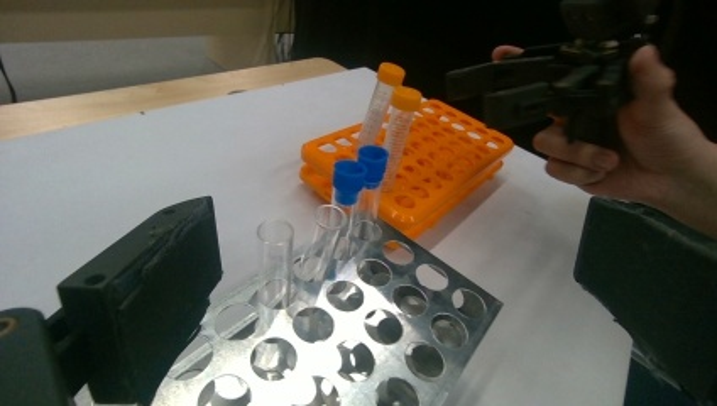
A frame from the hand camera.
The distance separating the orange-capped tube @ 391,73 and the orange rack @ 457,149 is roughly 13.7 cm.
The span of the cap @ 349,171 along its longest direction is 2.2 cm.
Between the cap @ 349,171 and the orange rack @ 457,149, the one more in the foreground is the cap.
